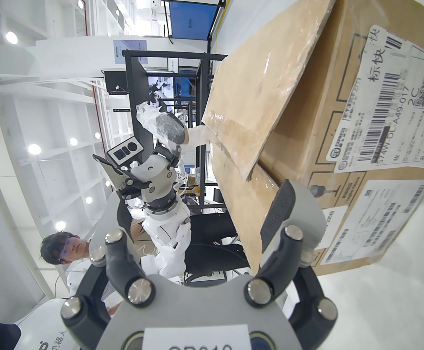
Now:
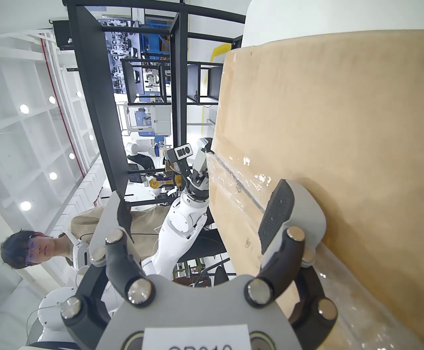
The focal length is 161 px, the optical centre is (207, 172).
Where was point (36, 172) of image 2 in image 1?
[75, 196]
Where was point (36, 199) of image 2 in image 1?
[70, 220]
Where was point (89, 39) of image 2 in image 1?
[138, 81]
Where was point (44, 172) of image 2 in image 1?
[82, 197]
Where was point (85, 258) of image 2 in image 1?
hidden
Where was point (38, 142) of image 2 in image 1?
[81, 169]
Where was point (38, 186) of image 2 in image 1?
[75, 209]
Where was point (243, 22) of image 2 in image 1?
hidden
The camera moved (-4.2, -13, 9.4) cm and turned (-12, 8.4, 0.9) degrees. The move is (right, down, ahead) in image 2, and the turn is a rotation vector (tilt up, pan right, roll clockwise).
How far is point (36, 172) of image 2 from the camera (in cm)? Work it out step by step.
Match in image 1: (75, 196)
Lens distortion: too large to triangulate
Depth ~ 357.6 cm
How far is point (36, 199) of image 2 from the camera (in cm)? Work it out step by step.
Match in image 1: (70, 220)
Lens distortion: too large to triangulate
Depth ~ 355.9 cm
